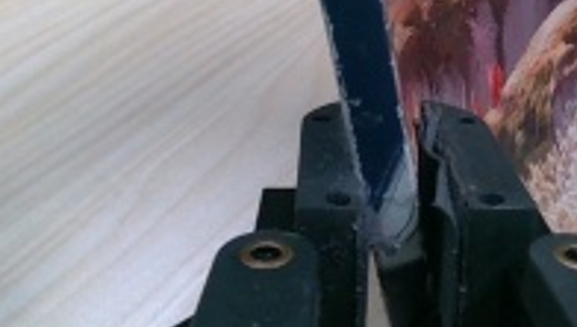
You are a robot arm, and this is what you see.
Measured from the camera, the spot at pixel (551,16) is 160 mm away.
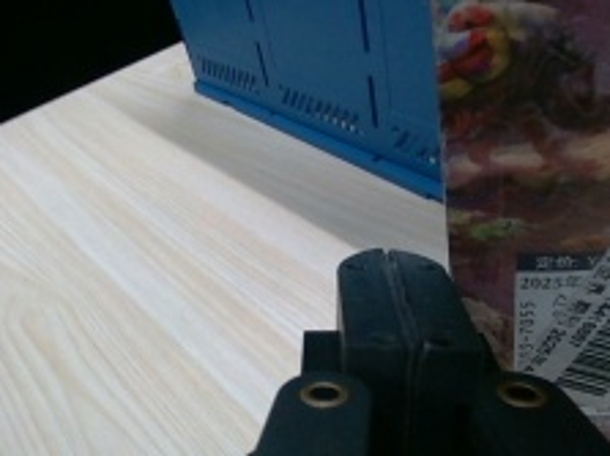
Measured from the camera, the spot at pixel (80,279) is 258 mm away.
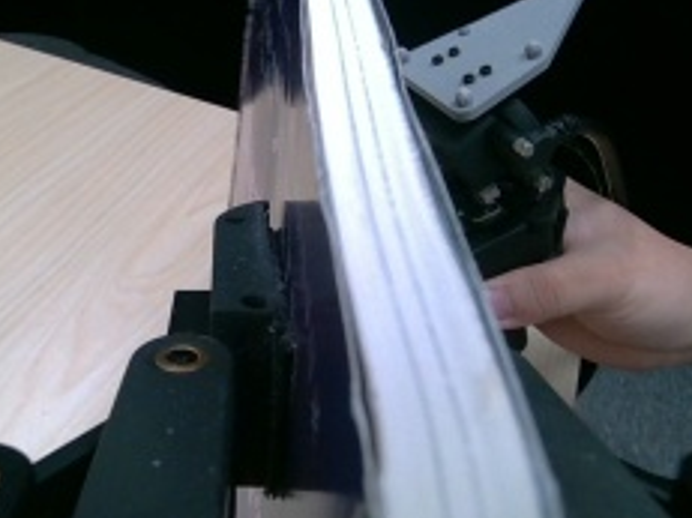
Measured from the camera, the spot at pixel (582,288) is 275 mm away.
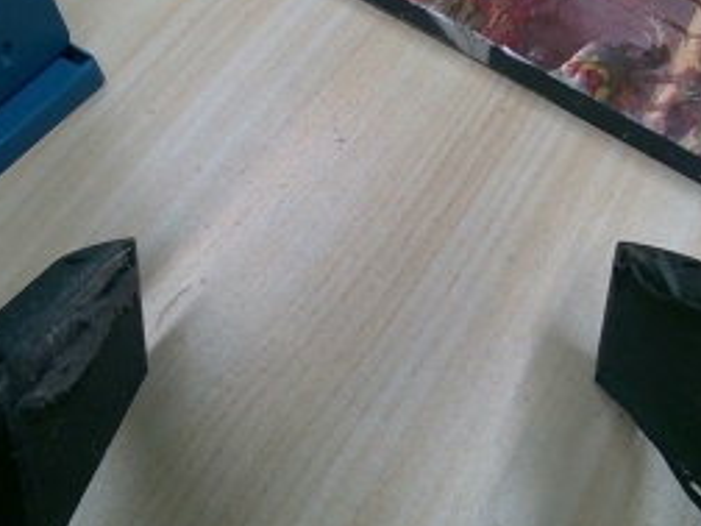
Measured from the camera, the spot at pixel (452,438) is 99 mm away.
